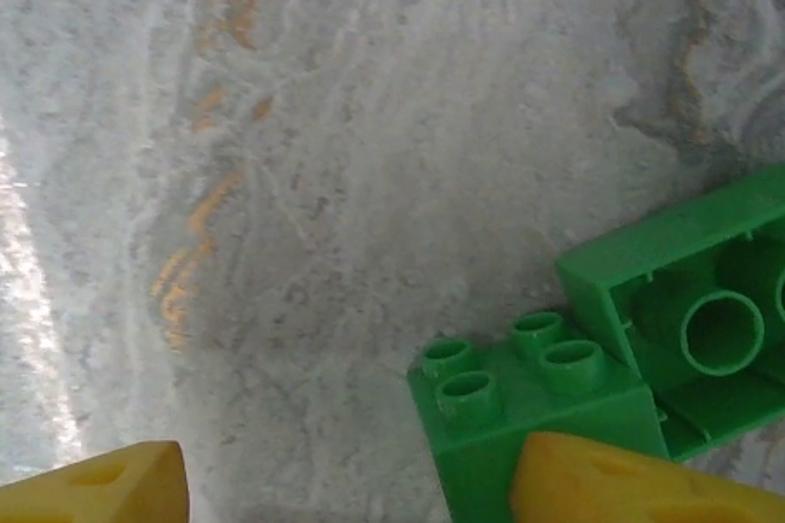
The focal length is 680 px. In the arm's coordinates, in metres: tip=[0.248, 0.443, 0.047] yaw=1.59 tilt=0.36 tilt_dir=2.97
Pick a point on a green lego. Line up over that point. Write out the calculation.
Green lego: at (532, 396)
Spot straight below the gripper: (347, 395)
Error right in the picture ~ 0.026 m
Error up in the picture ~ 0.007 m
Picture right, in the arm's axes = (cos(yaw), sin(yaw)) = (cos(1.59), sin(1.59)) = (-0.019, 1.000)
Picture up, in the arm's axes = (-sin(yaw), cos(yaw)) = (-1.000, -0.019)
Move = error right * picture right + error up * picture up = 0.026 * (-0.019, 1.000) + 0.007 * (-1.000, -0.019) = (-0.007, 0.026) m
Goal = tip + move = (0.248, 0.443) + (-0.007, 0.026) = (0.241, 0.469) m
Length of the move = sqrt((-0.007)**2 + 0.026**2) = 0.027 m
Lined up before the move (within 0.02 m)? 0.027 >= 0.02, so no
